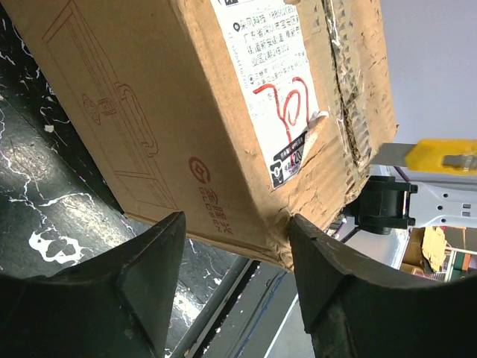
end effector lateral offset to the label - 0.011 metres right.
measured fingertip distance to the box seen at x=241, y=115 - 0.055 metres.
